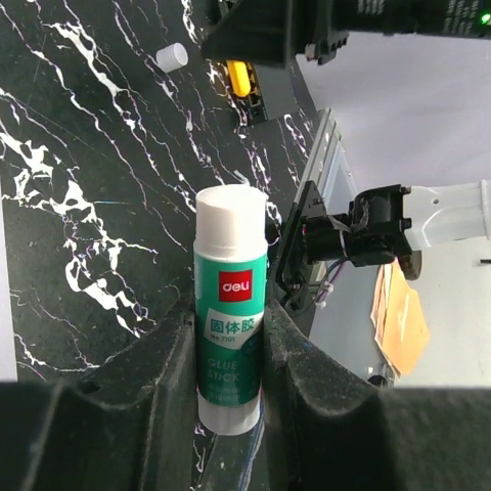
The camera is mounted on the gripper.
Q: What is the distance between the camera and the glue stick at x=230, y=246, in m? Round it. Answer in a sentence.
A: Along the camera's viewing axis, the glue stick at x=230, y=246 is 0.11 metres out.
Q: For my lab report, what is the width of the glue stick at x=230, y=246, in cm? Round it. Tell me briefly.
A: For the glue stick at x=230, y=246, the width is 2 centimetres.
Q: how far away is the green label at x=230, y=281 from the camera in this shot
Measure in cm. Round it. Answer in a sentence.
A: The range from the camera to the green label at x=230, y=281 is 11 centimetres.
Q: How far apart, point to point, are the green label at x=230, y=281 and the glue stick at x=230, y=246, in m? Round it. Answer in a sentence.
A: The distance separating the green label at x=230, y=281 and the glue stick at x=230, y=246 is roughly 0.01 metres.
